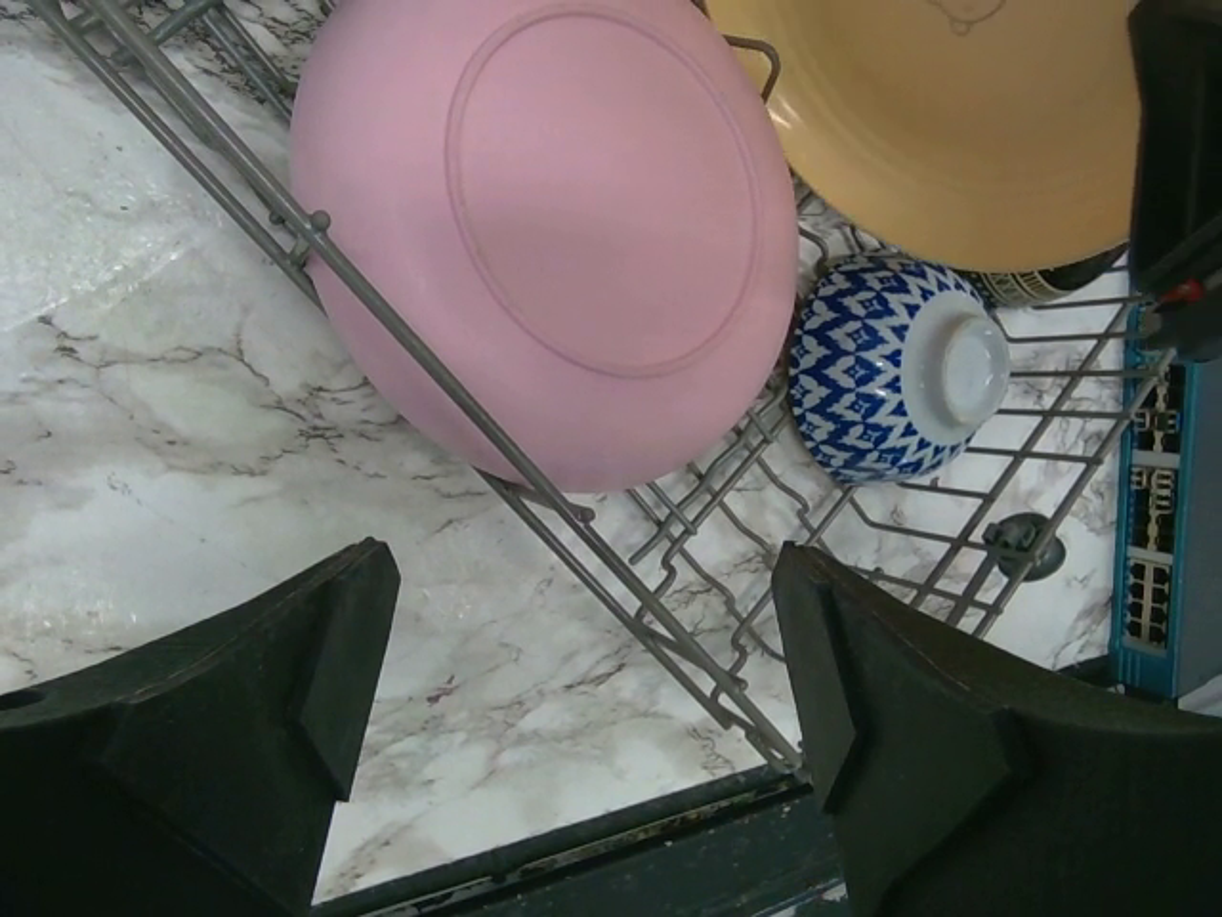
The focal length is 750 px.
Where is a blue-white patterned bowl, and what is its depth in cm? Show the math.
Pixel: (902, 354)
Endpoints: (789, 370), (1009, 370)
Size in pixels = 1009 − 789 = 220 px
Physical size ≈ 10.0 cm
Depth = focal length × physical size ÷ size in pixels = 750 × 10.0 ÷ 220 = 34.1 cm
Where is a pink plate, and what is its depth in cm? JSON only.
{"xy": [548, 176], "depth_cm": 23.4}
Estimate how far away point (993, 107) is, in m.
0.253
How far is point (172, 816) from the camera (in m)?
0.075
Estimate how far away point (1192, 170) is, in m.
0.189
